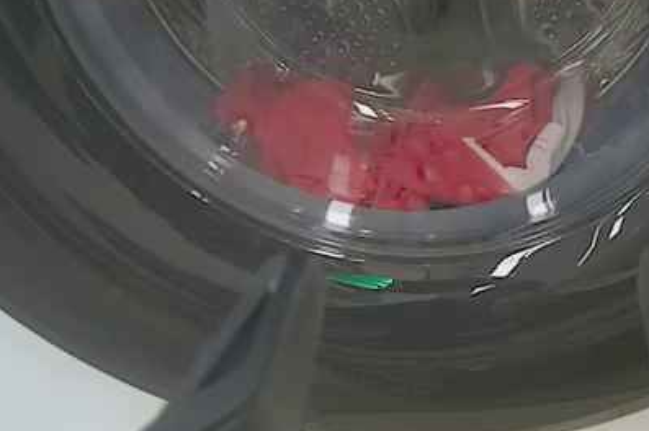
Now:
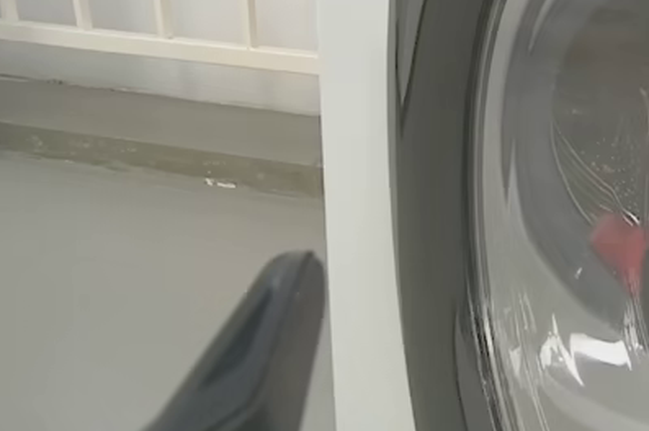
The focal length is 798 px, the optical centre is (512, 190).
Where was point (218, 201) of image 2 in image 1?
out of view
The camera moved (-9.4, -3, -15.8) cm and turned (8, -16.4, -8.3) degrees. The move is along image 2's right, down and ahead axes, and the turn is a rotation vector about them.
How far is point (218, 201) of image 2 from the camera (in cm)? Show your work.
In image 1: out of view, so can't triangulate
Depth by eye ~ 153.2 cm
